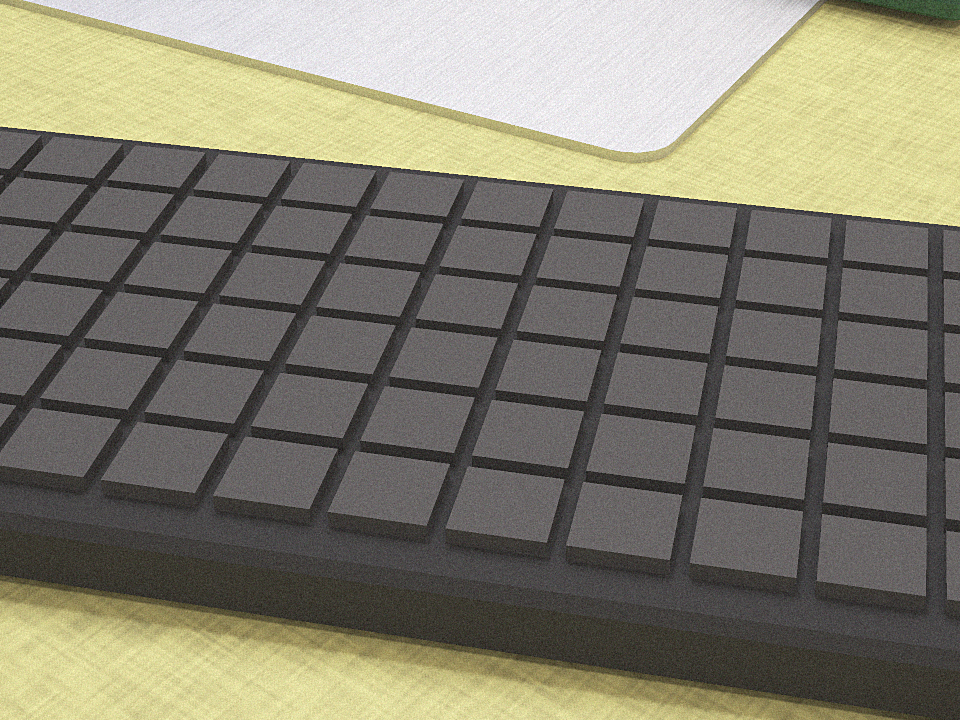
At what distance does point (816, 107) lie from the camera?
0.427m

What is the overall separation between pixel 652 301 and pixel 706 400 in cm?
2.9

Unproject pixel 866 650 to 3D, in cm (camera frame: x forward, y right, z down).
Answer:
(25.1, 5.6, 4.2)

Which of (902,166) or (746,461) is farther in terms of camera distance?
(902,166)

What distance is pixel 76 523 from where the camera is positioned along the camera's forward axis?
0.273 meters

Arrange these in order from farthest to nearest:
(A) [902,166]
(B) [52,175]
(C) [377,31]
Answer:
(C) [377,31] → (A) [902,166] → (B) [52,175]

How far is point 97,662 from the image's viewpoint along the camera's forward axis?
0.267 metres

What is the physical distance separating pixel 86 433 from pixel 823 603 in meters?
0.123

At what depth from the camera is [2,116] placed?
42.3cm

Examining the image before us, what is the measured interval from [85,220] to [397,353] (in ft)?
0.255

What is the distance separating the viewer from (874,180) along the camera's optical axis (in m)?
0.396

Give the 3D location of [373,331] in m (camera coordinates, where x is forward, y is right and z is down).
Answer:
(0.313, -0.019, -0.005)

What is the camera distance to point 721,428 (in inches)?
11.51

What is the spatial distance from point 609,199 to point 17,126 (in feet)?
0.509

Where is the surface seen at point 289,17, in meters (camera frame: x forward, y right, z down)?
(0.466, -0.052, -0.093)

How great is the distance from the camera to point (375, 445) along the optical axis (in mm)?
286

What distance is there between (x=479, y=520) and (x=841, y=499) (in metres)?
0.058

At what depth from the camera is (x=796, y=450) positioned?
284 millimetres

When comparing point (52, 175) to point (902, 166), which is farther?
point (902, 166)

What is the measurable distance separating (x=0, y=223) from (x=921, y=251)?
0.604 ft

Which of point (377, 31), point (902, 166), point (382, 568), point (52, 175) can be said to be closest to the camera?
point (382, 568)

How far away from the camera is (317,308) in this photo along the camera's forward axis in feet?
1.050
